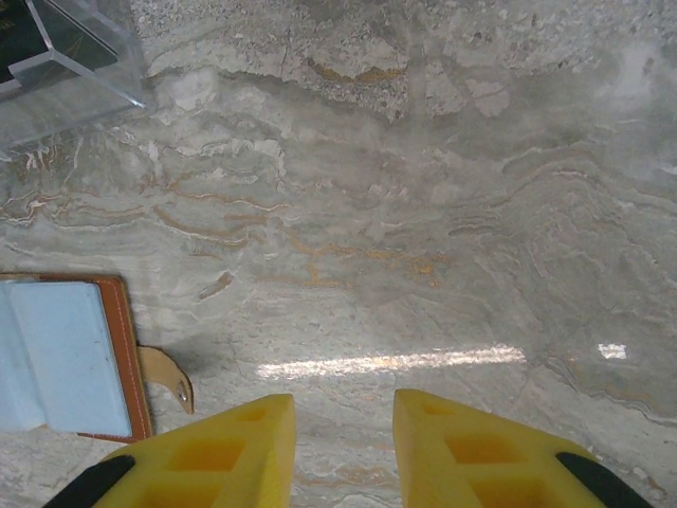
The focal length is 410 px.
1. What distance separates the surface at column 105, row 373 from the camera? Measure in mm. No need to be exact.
229 mm
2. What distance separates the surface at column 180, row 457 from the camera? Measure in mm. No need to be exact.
68 mm
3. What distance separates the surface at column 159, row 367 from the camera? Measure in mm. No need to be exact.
228 mm
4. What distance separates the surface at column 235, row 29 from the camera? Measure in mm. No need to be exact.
171 mm
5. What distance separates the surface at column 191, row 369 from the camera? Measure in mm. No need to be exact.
224 mm
